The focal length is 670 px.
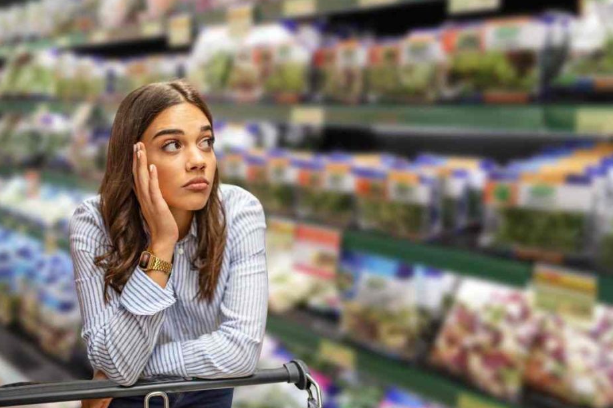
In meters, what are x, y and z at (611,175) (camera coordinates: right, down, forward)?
(0.68, -0.06, 1.48)

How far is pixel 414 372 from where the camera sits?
5.72ft

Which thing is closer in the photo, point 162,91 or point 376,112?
point 162,91

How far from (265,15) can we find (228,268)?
1728 mm

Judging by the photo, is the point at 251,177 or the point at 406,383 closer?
the point at 406,383

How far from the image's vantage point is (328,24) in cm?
238

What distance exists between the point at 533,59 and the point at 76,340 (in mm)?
1951

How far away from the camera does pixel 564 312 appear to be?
1.57 meters

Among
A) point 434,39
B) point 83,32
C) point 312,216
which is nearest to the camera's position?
point 434,39

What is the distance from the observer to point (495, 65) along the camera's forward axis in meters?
1.57

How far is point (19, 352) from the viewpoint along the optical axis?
2.72 meters

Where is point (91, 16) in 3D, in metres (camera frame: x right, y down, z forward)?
(-1.05, -0.92, 3.29)

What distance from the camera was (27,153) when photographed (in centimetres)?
347

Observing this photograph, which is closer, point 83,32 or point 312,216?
point 312,216

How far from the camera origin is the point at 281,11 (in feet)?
6.69

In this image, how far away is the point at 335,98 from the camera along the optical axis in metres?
2.01

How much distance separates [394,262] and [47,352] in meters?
1.52

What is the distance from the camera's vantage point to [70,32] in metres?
3.38

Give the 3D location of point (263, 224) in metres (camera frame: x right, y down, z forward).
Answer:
(-0.03, 0.02, 0.54)

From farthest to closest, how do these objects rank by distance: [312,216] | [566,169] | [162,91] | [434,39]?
[312,216] → [434,39] → [566,169] → [162,91]

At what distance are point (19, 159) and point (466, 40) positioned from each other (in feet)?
8.83

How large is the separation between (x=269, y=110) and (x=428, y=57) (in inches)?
23.7

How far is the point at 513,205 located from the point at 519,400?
47 cm
